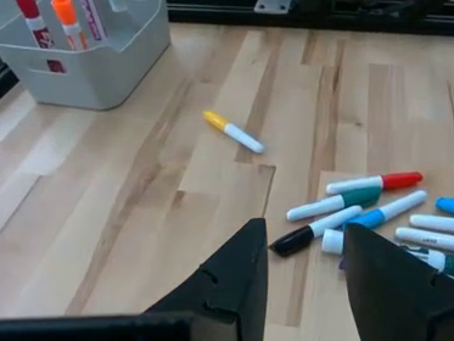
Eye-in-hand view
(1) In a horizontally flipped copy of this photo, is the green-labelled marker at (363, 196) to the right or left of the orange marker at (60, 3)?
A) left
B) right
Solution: A
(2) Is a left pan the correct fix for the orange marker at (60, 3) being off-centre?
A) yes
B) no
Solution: A
